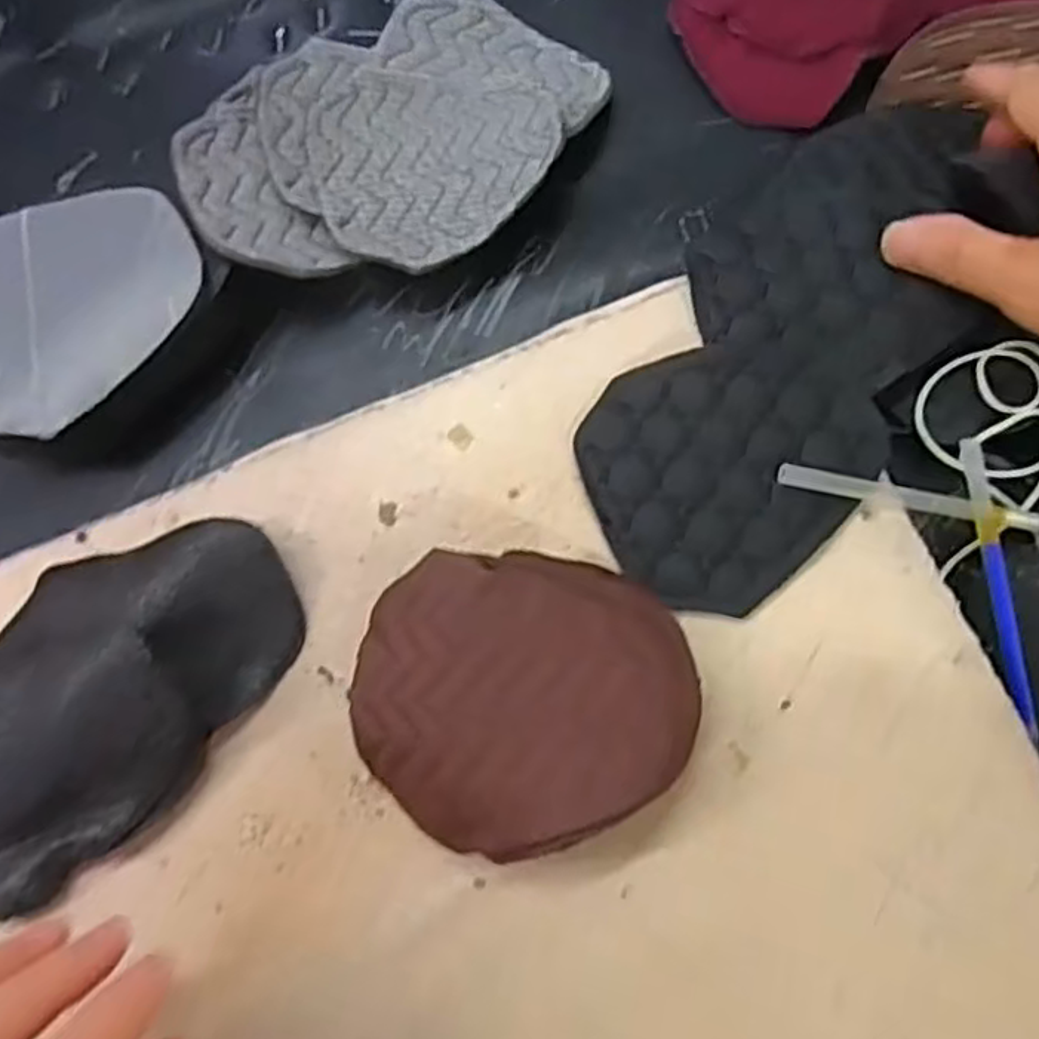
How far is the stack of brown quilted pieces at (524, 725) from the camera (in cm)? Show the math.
Opposite edges: (349, 705), (702, 705)
Physical size ≈ 10.9 cm
Size in pixels = 702 - 349 = 353 px
Focal length ≈ 920 px
Depth = focal length * physical size / size in pixels = 920 * 10.9 / 353 = 28.4 cm
